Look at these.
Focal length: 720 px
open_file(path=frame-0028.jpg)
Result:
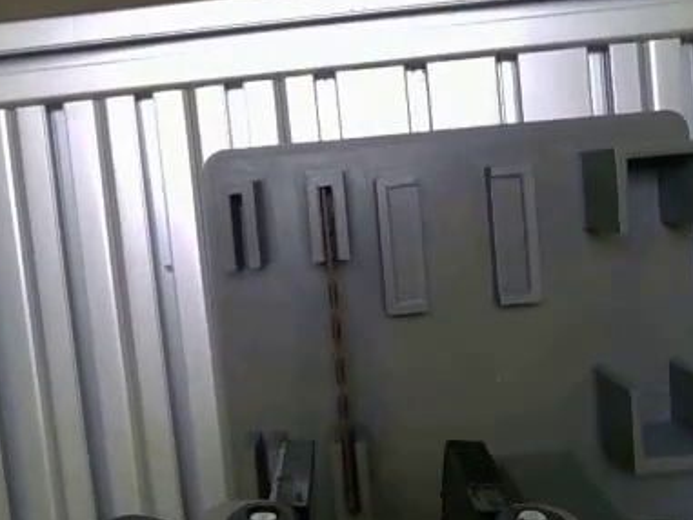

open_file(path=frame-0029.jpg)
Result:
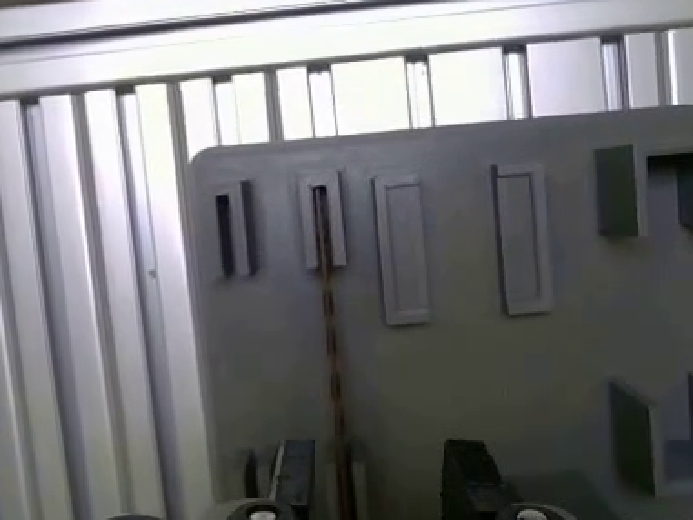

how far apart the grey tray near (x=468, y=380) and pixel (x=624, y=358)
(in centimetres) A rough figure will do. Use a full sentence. The distance from the grey tray near (x=468, y=380) to pixel (x=624, y=358) is 6 centimetres.
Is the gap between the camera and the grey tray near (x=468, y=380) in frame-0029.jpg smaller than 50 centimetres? yes
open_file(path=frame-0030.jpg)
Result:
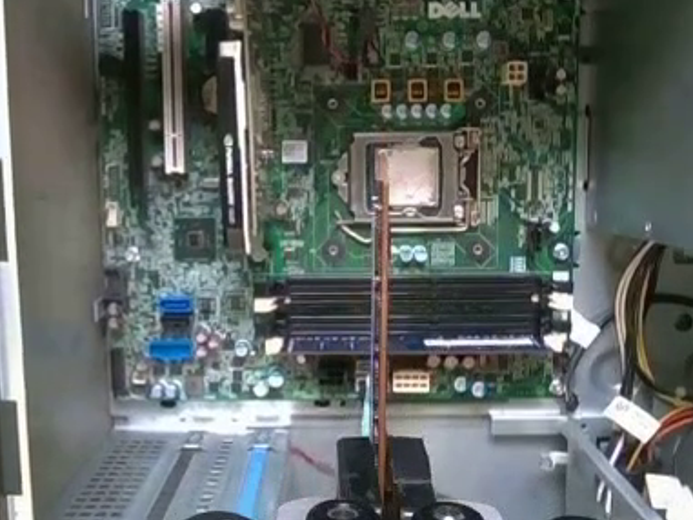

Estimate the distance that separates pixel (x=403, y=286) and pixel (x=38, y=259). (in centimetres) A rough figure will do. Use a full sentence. Pixel (x=38, y=259) lies at a distance from pixel (x=403, y=286) of about 18 centimetres.
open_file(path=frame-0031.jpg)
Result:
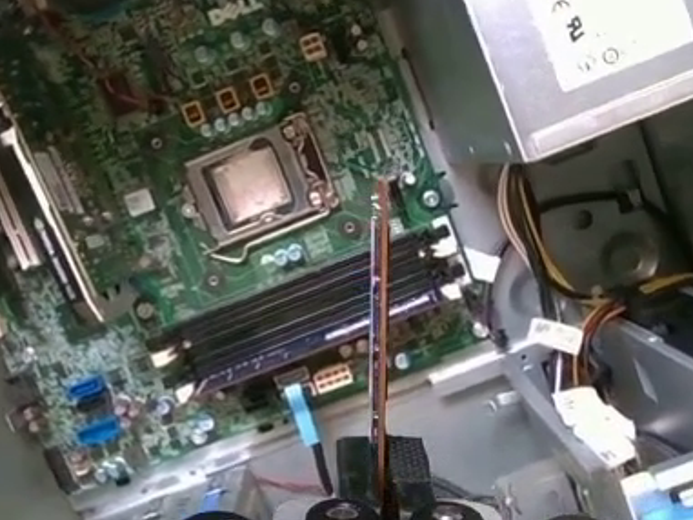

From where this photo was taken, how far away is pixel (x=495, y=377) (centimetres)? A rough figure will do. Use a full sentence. The range from the camera to pixel (x=495, y=377) is 39 centimetres.
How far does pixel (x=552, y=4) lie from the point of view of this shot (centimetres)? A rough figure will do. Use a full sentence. Pixel (x=552, y=4) sits 21 centimetres from the camera.
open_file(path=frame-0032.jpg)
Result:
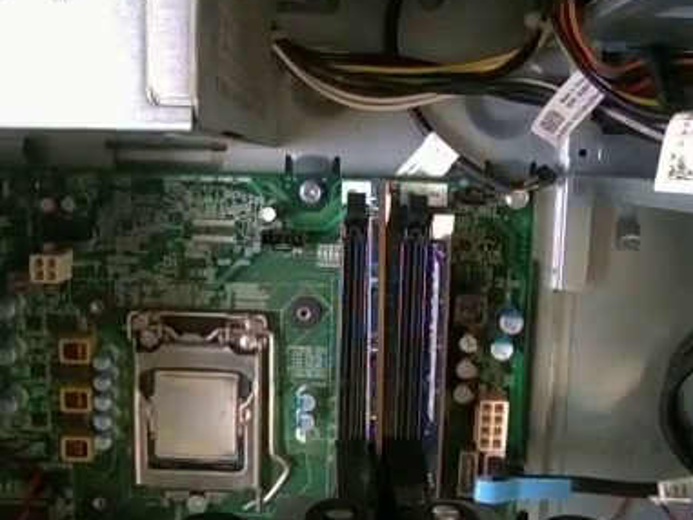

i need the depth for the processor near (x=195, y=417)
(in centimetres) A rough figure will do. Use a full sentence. The distance from the camera to the processor near (x=195, y=417) is 26 centimetres.
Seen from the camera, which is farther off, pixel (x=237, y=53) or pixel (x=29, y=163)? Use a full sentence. Between pixel (x=237, y=53) and pixel (x=29, y=163), the one lying at greater depth is pixel (x=29, y=163).
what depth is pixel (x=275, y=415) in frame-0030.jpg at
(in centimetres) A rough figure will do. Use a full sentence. The distance from the camera to pixel (x=275, y=415) in frame-0030.jpg comes out to 40 centimetres.
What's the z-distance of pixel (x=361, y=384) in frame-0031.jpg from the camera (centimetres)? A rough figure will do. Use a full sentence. Pixel (x=361, y=384) in frame-0031.jpg sits 37 centimetres from the camera.
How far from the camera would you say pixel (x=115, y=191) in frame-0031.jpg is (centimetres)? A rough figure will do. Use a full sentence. The distance from the camera to pixel (x=115, y=191) in frame-0031.jpg is 36 centimetres.
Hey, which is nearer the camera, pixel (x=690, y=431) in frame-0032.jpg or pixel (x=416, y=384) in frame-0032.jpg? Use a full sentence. Comparing pixel (x=690, y=431) in frame-0032.jpg and pixel (x=416, y=384) in frame-0032.jpg, the smaller distance from the camera belongs to pixel (x=416, y=384) in frame-0032.jpg.
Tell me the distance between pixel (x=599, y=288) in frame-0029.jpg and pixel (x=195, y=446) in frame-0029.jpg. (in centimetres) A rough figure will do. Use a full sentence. Going straight from pixel (x=599, y=288) in frame-0029.jpg to pixel (x=195, y=446) in frame-0029.jpg covers 18 centimetres.
